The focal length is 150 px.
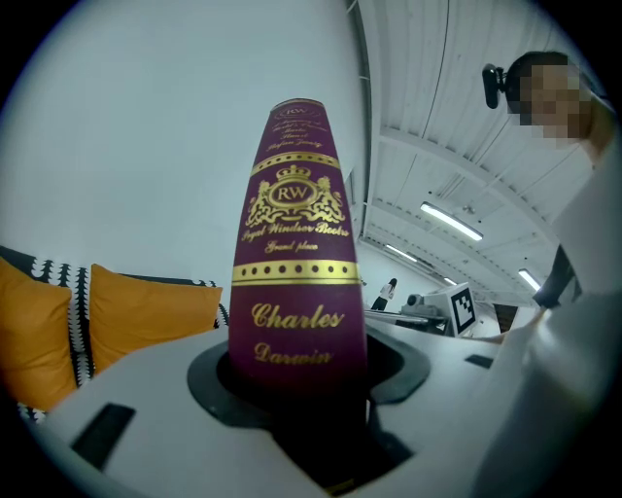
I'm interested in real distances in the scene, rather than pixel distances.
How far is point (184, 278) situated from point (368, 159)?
2848 mm

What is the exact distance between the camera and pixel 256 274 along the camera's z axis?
0.066 metres

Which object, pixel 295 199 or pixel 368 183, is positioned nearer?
pixel 295 199

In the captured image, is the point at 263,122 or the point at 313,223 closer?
the point at 313,223

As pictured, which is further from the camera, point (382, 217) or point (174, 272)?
point (382, 217)

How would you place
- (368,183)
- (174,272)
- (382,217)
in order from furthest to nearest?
(382,217), (368,183), (174,272)

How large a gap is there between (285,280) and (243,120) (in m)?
0.751

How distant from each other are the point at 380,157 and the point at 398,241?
3.371 meters

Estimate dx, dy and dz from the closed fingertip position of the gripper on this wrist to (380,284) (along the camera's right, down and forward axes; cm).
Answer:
(282.6, 138.8, 523.0)

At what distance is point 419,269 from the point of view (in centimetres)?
475.0

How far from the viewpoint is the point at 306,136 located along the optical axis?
0.093m

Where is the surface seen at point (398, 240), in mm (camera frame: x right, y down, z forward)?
(3034, -248, 4454)

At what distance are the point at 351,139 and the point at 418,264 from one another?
5.244 m

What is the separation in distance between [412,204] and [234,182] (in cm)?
319.2

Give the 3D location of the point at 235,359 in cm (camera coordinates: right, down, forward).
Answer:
(-3.8, 5.8, 6.0)

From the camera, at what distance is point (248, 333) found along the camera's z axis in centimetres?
6.0

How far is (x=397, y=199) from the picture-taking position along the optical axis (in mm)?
2732

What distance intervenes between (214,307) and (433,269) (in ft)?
20.444

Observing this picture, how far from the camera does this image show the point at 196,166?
43.5 centimetres

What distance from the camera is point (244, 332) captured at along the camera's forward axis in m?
0.061

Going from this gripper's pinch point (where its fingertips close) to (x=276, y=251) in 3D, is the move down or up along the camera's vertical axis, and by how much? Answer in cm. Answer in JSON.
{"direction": "up", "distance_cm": 5.2}

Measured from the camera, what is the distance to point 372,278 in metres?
5.459

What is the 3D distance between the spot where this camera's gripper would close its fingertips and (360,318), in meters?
0.052

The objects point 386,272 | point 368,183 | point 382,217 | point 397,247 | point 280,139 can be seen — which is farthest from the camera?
point 386,272

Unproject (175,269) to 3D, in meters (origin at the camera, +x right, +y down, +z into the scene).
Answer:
(-0.601, 0.099, 0.520)

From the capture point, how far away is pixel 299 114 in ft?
0.328

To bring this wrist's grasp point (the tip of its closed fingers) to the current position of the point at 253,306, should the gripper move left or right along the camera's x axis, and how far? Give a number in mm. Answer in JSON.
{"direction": "left", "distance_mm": 34}
